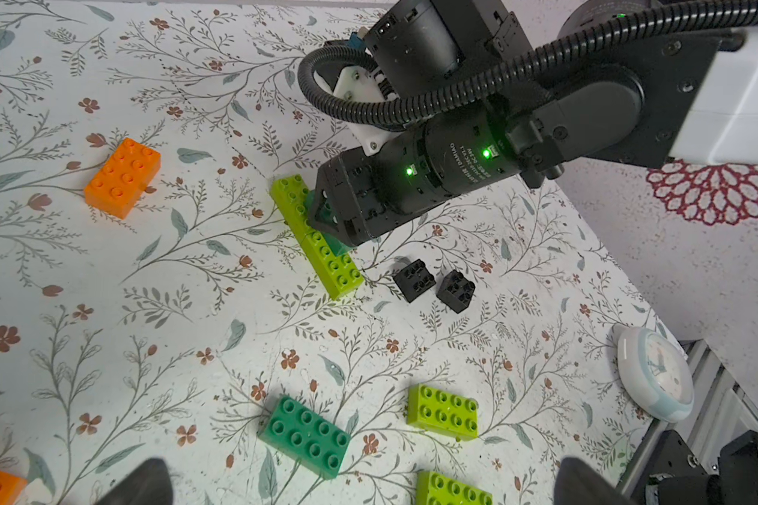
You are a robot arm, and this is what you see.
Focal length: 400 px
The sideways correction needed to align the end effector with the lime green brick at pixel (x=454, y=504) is 7.0 centimeters right.
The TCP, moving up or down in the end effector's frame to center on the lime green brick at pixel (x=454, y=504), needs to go 23.6 centimeters down.
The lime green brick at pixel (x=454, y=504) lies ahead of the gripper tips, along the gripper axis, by 14.4 centimeters.
